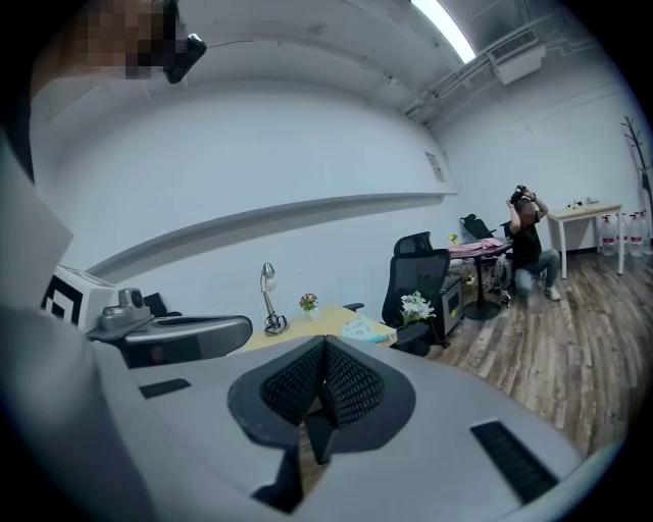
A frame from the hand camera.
Pixel 293,154 appears at a camera distance of 1098mm.
The estimated depth of pixel 250,152 from the camera is 963mm.
Pixel 250,170 has a depth from the camera of 955mm.
Of pixel 416,327 and pixel 201,260, the one with the larger depth is pixel 201,260.
The camera sees pixel 413,251 at a depth of 1065mm.
